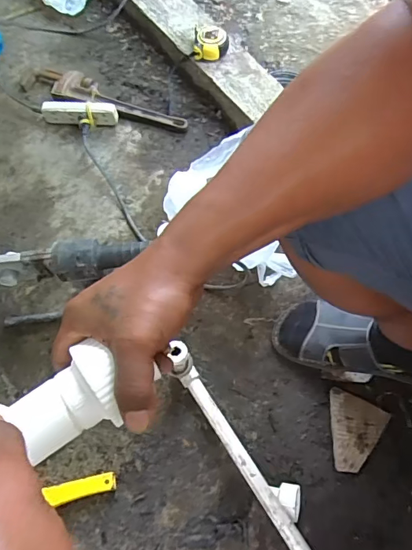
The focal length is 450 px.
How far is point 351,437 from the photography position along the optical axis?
0.646 m

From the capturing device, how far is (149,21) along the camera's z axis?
920 mm

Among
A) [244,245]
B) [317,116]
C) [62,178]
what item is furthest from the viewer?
[62,178]

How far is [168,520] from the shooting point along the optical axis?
0.609 meters

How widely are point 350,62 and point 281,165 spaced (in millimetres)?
73

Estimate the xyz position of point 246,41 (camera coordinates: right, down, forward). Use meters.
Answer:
(0.128, -0.728, 1.360)

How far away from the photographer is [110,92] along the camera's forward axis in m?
0.894

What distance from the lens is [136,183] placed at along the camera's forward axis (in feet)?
2.701

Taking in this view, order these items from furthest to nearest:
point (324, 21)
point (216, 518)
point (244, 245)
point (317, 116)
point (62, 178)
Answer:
1. point (324, 21)
2. point (62, 178)
3. point (216, 518)
4. point (244, 245)
5. point (317, 116)

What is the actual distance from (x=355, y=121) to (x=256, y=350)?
48.1 cm

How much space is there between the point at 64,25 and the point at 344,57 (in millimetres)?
902

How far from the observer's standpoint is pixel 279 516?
56.9 centimetres

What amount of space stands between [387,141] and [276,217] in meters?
0.083

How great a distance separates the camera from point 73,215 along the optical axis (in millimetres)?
788

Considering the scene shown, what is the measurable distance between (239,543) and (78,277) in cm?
41.5

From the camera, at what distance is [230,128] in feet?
2.835

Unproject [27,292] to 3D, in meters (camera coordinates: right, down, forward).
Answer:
(-0.289, 0.027, 0.728)

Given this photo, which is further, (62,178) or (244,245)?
(62,178)

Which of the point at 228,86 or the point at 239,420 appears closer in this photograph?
the point at 239,420

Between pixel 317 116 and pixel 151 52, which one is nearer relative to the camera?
pixel 317 116

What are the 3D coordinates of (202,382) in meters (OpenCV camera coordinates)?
(-0.005, 0.161, 0.677)

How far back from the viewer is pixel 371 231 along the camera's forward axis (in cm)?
36.4

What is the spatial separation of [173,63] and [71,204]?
377 millimetres
